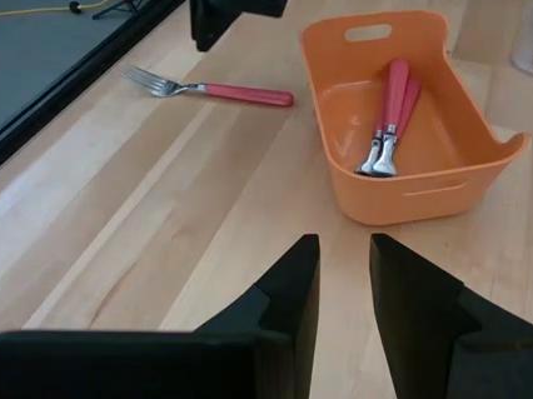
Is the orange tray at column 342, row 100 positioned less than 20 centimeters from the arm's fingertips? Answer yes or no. no
